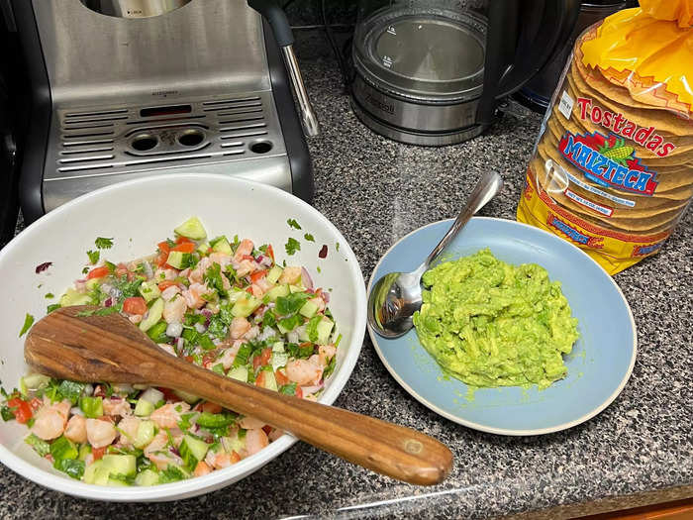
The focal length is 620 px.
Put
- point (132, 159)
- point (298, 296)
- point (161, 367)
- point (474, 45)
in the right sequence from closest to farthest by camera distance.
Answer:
point (161, 367) → point (298, 296) → point (132, 159) → point (474, 45)

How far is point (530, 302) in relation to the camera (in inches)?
26.7

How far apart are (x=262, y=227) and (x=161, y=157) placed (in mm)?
167

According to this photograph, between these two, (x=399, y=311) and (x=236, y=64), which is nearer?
(x=399, y=311)

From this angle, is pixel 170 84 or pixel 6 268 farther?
pixel 170 84

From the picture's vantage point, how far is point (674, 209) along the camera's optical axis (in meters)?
0.71

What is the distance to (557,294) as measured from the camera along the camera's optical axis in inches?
27.1

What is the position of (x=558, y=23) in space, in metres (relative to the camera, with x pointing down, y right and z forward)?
(-0.28, 0.25, 0.74)

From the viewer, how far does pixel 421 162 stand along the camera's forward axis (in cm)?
92

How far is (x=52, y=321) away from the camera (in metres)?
0.56

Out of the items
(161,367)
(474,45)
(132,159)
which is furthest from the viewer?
(474,45)

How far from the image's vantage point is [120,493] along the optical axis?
44 cm

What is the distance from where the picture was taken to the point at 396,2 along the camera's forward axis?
37.8 inches

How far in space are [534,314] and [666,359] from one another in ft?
0.55

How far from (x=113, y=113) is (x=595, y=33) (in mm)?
591

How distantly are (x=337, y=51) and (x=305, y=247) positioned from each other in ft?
1.69

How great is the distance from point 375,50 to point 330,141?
0.49 ft

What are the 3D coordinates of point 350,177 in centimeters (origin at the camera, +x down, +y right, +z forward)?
(-12, 1, 88)

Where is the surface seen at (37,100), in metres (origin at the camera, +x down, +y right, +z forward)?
(-0.20, -0.40, 0.80)

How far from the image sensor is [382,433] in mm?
445

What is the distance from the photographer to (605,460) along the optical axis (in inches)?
24.2

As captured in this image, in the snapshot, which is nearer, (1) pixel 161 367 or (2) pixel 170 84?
(1) pixel 161 367

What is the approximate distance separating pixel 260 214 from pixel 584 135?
36cm
